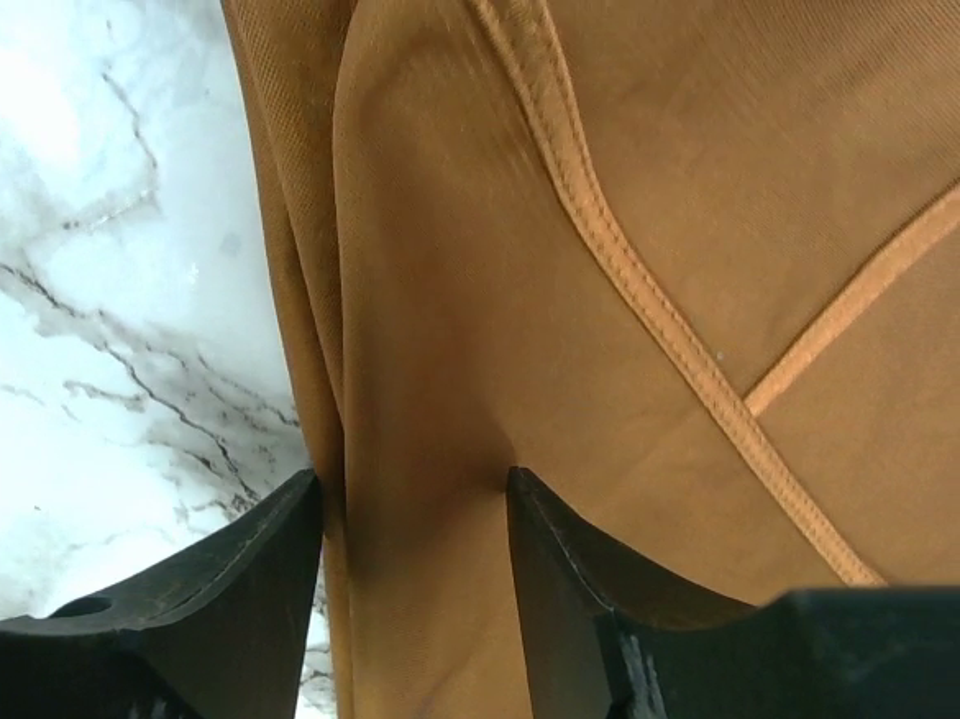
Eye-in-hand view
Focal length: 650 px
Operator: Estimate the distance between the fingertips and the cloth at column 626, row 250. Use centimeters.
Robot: I'd put it at 6.9 centimeters.
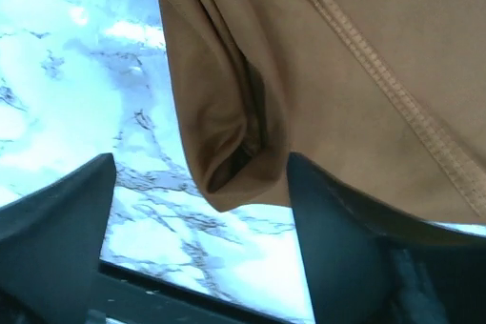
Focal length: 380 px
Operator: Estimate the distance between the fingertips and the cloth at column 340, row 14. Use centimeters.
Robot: I'd put it at 9.4 centimeters.
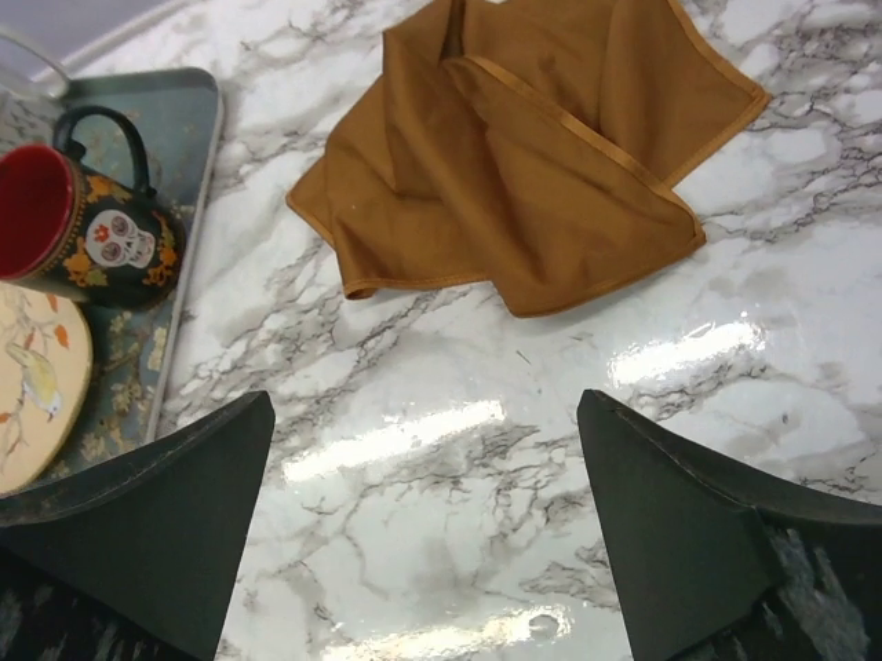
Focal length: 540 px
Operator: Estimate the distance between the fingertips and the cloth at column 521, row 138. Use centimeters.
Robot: I'd put it at 26.9 centimeters.
